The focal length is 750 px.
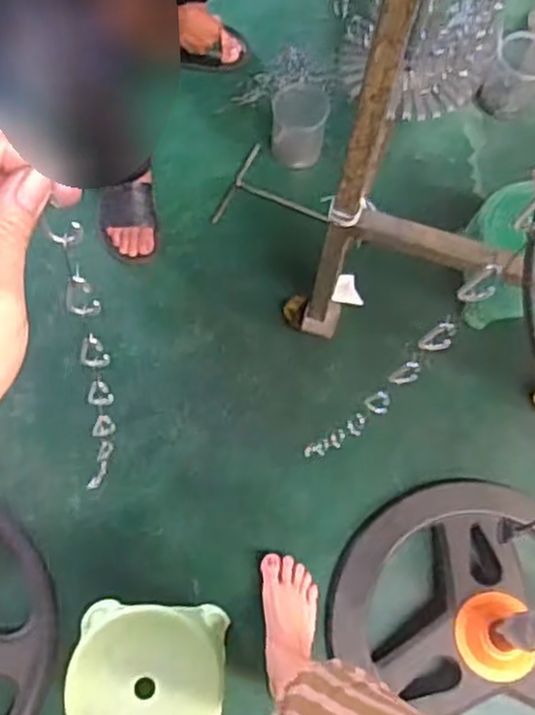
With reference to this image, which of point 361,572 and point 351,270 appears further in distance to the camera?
point 351,270

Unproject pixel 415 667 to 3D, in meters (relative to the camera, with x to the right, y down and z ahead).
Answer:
(0.223, 0.469, 1.157)

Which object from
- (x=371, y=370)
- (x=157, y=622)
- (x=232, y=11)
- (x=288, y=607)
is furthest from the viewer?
(x=232, y=11)

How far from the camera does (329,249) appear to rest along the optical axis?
1081mm

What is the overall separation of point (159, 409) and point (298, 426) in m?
0.247

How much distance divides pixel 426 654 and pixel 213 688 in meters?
0.343

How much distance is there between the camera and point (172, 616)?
105.4 centimetres

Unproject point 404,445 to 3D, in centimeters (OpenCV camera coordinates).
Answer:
(24.3, 15.6, 135.4)

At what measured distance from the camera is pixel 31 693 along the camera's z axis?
1.117 metres

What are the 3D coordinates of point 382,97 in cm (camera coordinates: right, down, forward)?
(11.2, -25.5, 74.5)

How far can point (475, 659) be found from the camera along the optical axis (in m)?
1.122

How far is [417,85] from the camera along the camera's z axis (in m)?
1.056

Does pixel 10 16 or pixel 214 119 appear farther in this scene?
pixel 214 119

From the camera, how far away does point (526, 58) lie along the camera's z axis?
145.9 cm

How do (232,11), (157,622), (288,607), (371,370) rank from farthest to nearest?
(232,11) > (371,370) > (288,607) > (157,622)

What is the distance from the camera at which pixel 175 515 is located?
1251 millimetres

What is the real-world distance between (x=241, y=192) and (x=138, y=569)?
28.02 inches

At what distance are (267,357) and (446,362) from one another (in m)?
0.310

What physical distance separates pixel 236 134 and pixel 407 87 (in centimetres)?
48.2

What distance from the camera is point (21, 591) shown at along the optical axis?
3.752 feet

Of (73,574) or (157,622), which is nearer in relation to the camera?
(157,622)

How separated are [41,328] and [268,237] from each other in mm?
459

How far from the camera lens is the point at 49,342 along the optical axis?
1305 millimetres
